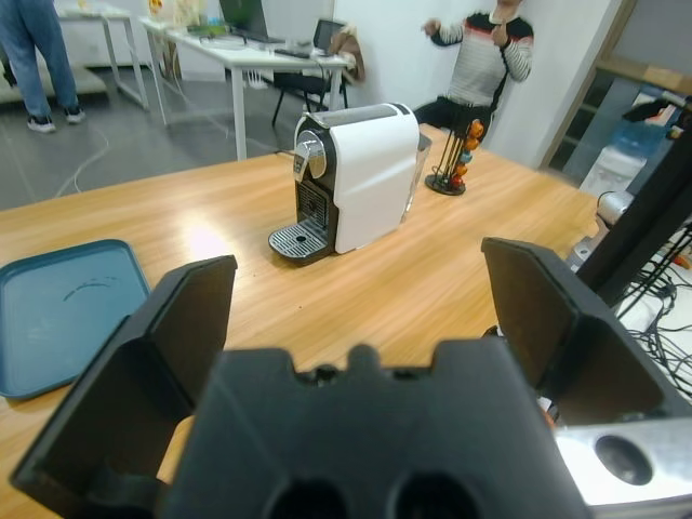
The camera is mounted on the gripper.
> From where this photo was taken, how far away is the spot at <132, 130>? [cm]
248.8 centimeters or so.
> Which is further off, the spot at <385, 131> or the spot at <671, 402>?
It would be the spot at <385, 131>.
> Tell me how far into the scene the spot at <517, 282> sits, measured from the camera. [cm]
Its depth is about 9.8 centimeters.
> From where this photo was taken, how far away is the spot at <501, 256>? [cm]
Roughly 10.7 centimeters.
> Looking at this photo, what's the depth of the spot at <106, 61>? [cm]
Approximately 329.2 centimeters.
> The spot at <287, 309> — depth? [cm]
The spot at <287, 309> sits about 46.7 centimeters away.
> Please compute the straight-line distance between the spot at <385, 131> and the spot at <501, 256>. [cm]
roughly 44.7 centimeters
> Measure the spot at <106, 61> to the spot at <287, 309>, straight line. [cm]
Roughly 444.6 centimeters in a straight line.
